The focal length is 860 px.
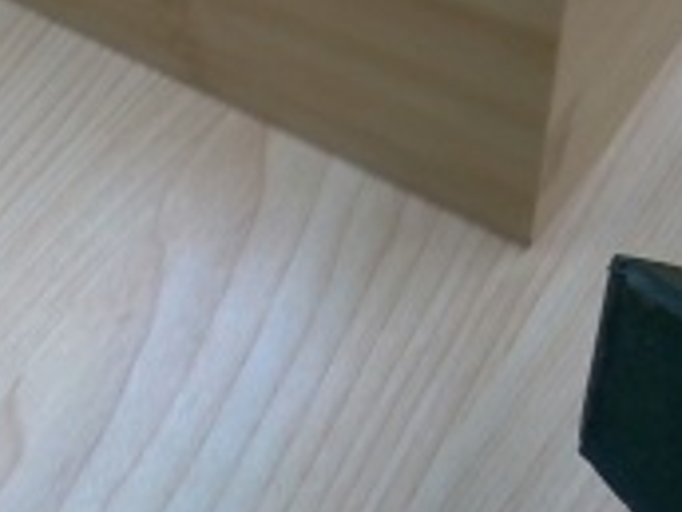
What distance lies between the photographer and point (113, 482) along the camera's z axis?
16.8cm

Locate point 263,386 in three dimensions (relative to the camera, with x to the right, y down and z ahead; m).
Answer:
(-0.016, 0.027, 0.175)

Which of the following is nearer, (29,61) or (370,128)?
(370,128)

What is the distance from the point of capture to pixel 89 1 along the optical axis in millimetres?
215

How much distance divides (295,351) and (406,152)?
0.046 meters

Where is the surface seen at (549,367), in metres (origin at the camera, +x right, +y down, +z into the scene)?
(0.039, 0.022, 0.171)

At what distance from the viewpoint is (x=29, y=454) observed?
17.2 centimetres

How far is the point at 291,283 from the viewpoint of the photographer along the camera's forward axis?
0.186m

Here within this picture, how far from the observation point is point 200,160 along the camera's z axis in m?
0.206

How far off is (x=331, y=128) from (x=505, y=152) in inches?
1.75

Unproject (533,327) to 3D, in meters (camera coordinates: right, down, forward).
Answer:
(0.037, 0.014, 0.175)

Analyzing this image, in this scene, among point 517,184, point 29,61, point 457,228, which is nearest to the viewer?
point 517,184

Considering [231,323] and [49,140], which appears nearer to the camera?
[231,323]

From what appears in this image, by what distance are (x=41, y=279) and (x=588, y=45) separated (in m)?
0.124

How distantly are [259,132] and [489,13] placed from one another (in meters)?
0.083

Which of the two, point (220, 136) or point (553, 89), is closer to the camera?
point (553, 89)

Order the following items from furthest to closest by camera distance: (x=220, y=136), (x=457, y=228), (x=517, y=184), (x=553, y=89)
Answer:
(x=220, y=136), (x=457, y=228), (x=517, y=184), (x=553, y=89)

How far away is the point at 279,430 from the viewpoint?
0.170 metres

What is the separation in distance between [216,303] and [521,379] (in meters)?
0.065

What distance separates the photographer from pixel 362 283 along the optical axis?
184 millimetres

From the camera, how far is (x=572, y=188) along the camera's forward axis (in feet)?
0.618

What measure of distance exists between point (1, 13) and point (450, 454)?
0.584ft

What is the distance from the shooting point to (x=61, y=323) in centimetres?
18.8
